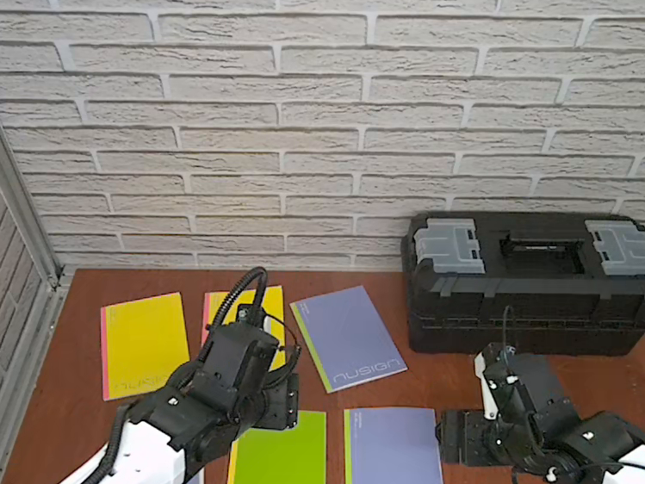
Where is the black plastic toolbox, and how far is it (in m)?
(566, 283), 0.981 m
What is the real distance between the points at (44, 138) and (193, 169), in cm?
24.8
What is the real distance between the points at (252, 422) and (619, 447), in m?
0.364
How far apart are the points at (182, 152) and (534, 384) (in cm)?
72.8
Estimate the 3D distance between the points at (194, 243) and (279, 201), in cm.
19.5
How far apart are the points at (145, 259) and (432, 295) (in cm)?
60.1
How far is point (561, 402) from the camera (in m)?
0.632
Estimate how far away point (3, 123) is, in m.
1.020
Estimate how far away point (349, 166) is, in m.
1.095
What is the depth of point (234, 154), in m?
1.076
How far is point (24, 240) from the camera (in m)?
1.164
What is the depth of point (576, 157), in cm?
107.6
